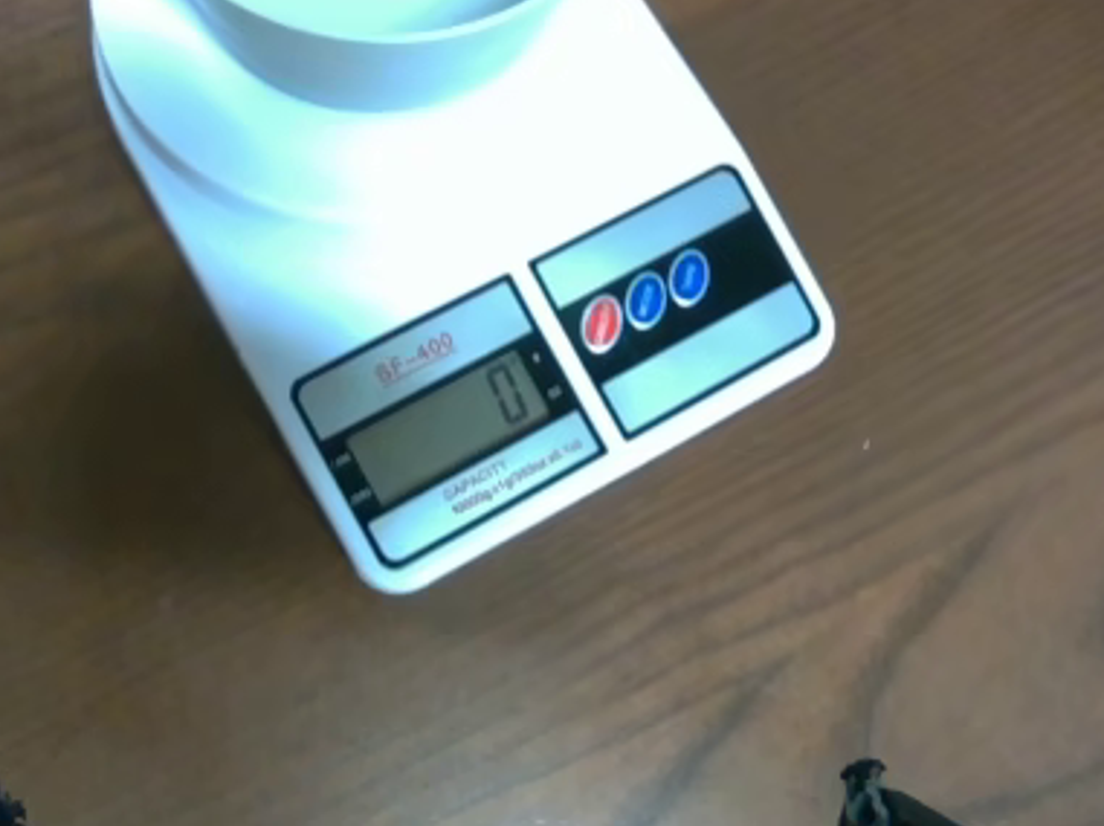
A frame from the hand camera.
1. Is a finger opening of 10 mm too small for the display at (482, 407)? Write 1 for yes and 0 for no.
1
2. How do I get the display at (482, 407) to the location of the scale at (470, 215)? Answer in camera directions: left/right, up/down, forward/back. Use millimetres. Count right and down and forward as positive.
[-3, -52, 4]
